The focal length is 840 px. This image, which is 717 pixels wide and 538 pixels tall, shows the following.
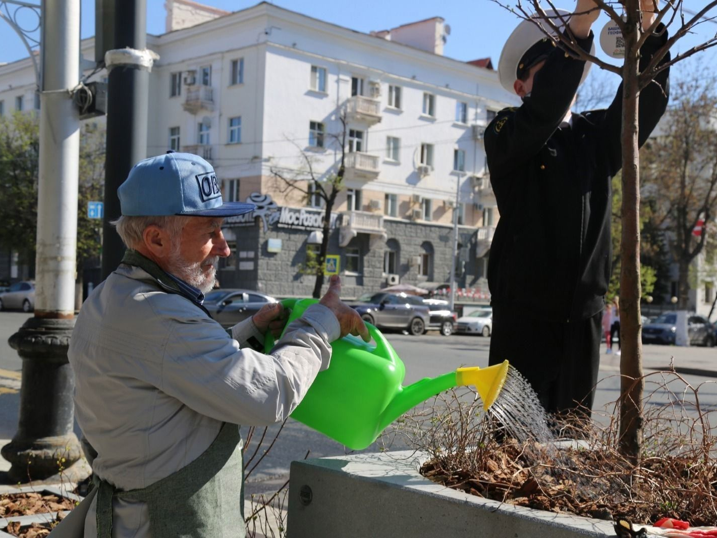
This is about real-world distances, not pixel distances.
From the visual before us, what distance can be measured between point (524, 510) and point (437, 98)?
4228cm

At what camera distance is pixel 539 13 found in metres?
2.73

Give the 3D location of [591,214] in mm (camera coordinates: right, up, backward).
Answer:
(822, 191, -2934)

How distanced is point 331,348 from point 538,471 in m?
0.78

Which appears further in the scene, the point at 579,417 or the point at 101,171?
the point at 101,171

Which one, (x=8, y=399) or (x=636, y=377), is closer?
(x=636, y=377)

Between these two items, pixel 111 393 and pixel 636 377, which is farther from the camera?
pixel 636 377

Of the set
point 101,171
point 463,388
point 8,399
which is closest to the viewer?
point 463,388

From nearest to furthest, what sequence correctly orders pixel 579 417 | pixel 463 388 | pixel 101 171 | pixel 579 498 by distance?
pixel 579 498 → pixel 579 417 → pixel 463 388 → pixel 101 171

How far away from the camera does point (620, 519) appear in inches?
79.2

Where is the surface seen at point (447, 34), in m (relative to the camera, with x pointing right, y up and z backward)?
(4.81, 12.69, -45.15)

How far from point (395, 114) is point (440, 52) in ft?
19.0

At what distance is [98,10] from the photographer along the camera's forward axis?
5238 millimetres

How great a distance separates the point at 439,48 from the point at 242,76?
12.6 metres

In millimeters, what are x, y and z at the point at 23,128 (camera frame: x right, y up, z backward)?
(-15251, 6375, -38252)

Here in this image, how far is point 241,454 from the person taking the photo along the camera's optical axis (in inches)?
90.8

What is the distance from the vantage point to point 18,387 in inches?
437

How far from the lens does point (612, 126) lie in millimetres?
3050

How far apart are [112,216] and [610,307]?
2130 centimetres

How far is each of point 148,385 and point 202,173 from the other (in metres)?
0.58

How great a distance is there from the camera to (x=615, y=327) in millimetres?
25126

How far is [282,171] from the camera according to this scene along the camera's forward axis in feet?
123

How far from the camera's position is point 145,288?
208cm
